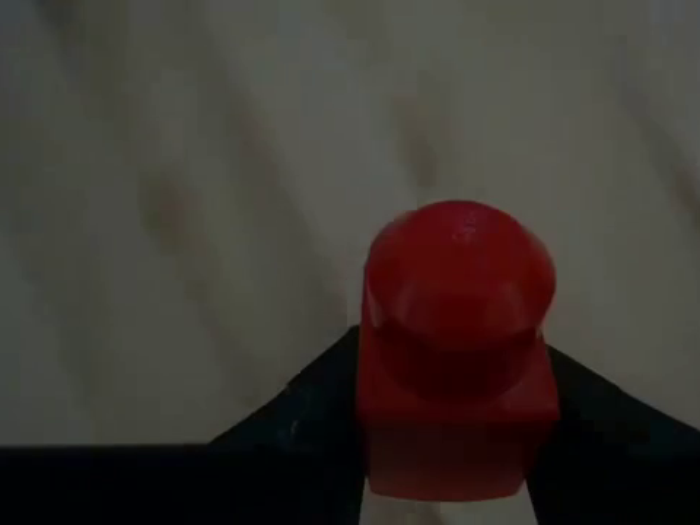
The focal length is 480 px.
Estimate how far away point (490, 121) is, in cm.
17.4
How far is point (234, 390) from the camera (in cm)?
16.3
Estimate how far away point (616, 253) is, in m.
0.17
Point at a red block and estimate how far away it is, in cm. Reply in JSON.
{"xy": [457, 381], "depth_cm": 6.6}
